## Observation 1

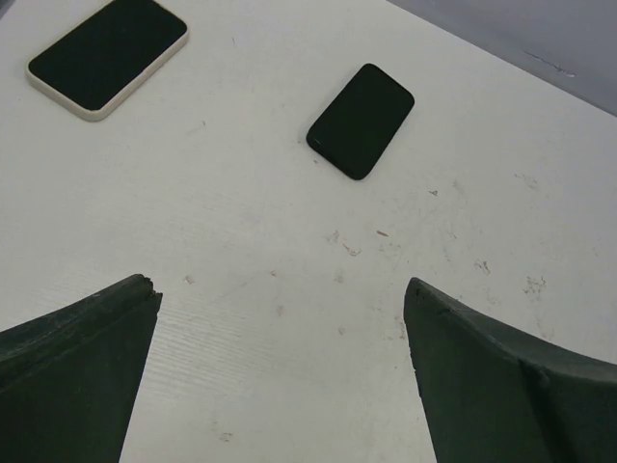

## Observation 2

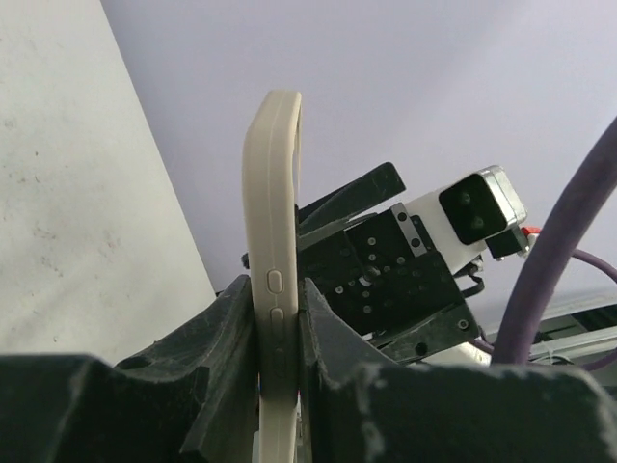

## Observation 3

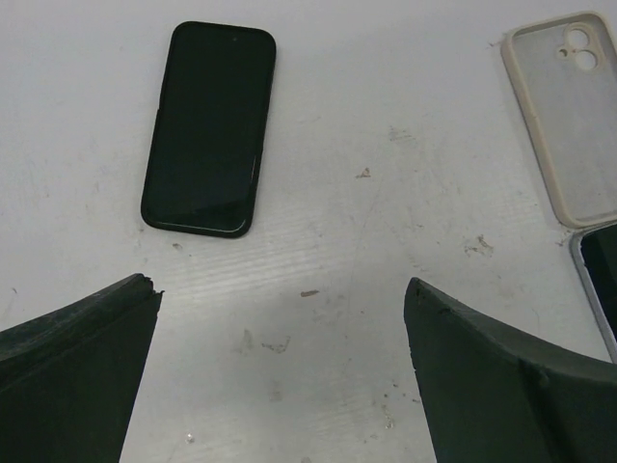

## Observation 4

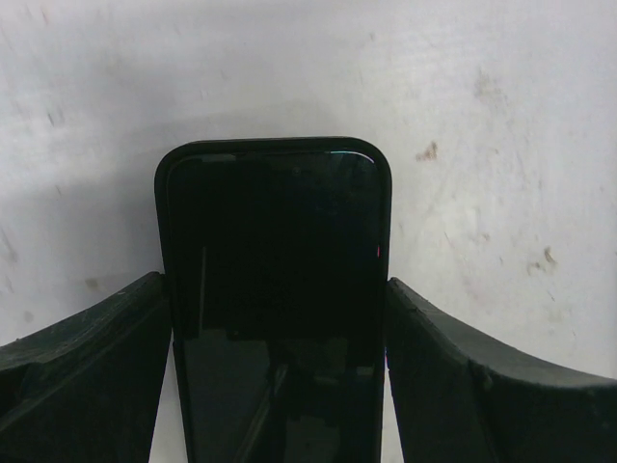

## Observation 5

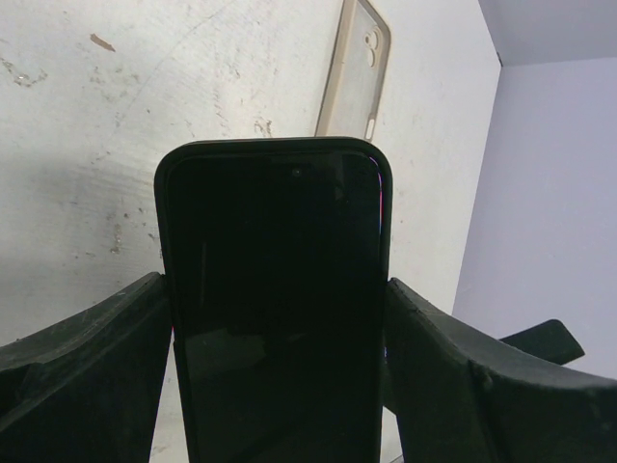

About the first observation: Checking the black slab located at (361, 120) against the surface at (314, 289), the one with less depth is the surface at (314, 289).
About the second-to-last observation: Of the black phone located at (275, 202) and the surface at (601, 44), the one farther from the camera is the surface at (601, 44).
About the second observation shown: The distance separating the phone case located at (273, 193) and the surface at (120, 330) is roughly 442 millimeters.
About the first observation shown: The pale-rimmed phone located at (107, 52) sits 371 millimeters from the camera.
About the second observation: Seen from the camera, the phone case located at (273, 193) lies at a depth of 92 millimeters.
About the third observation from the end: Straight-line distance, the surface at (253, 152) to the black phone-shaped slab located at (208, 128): 35 millimeters.
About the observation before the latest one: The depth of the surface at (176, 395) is 162 millimeters.
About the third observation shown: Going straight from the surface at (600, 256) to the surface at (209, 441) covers 290 millimeters.
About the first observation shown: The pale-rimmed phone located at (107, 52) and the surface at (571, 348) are 552 millimeters apart.
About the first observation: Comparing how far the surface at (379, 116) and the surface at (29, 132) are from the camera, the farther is the surface at (379, 116).
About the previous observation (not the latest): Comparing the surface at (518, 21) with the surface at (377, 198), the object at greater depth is the surface at (518, 21).
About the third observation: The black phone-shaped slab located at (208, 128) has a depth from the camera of 287 millimeters.
